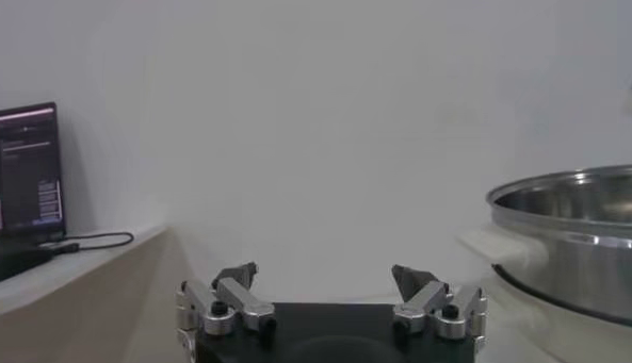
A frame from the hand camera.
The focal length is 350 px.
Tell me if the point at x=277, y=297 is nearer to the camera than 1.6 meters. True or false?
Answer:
true
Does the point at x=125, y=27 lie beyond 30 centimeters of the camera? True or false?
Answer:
true
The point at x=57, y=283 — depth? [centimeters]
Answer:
39.7
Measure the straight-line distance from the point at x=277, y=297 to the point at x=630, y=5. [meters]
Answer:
0.795
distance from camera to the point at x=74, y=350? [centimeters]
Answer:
72.4
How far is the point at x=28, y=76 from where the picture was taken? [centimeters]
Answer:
65.8
